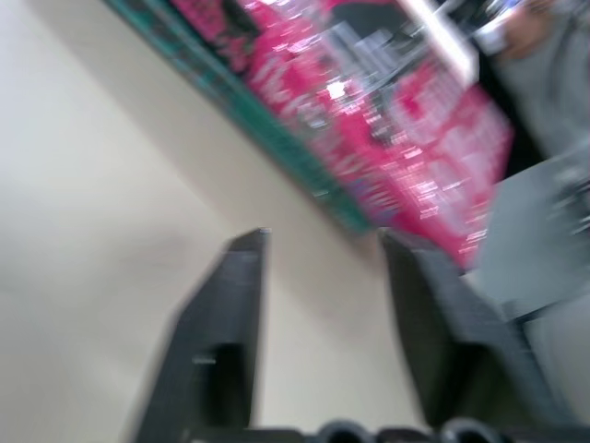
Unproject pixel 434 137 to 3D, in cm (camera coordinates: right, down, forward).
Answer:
(7.7, -4.7, 19.9)

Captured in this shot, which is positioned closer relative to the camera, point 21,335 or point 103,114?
point 21,335

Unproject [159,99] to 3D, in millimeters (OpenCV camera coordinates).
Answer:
(-62, -56, 164)

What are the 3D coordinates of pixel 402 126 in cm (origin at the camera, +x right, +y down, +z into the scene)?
(5.5, -4.9, 18.5)

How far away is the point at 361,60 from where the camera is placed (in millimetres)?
189

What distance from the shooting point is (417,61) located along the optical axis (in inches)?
9.05

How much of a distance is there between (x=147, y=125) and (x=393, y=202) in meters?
0.113

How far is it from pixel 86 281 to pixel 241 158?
0.091m

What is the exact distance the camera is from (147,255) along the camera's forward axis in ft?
0.436

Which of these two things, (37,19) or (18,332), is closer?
(18,332)

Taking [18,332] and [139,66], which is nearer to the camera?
[18,332]

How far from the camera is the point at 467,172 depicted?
0.672 ft

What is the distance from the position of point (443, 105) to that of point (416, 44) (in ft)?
0.164

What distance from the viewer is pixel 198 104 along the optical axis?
0.178m

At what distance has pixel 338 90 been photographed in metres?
0.165

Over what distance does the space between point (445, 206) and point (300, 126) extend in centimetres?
8.0

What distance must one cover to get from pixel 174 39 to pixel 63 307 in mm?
124

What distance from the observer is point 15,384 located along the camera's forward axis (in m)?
0.097

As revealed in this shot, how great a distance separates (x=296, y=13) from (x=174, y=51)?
6.0cm

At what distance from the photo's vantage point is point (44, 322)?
0.349ft

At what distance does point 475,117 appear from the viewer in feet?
0.791
